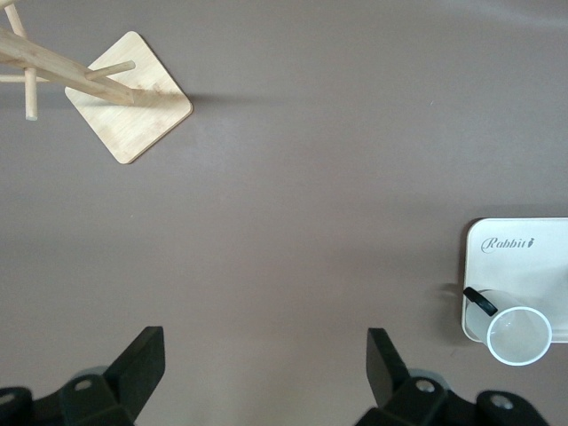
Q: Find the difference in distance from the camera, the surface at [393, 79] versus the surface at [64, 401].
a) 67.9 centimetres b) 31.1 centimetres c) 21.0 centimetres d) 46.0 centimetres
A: d)
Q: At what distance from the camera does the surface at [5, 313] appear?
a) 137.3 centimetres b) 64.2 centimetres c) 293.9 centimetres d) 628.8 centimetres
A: b)
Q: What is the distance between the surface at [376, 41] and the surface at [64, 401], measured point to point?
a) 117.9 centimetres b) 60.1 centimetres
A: b)
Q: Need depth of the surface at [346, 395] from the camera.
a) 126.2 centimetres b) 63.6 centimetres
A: b)
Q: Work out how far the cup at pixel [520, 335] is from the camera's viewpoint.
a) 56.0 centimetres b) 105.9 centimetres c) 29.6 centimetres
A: a)
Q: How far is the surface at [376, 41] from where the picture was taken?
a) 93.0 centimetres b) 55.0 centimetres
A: b)
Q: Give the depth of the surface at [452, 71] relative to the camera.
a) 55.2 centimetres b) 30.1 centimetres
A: a)
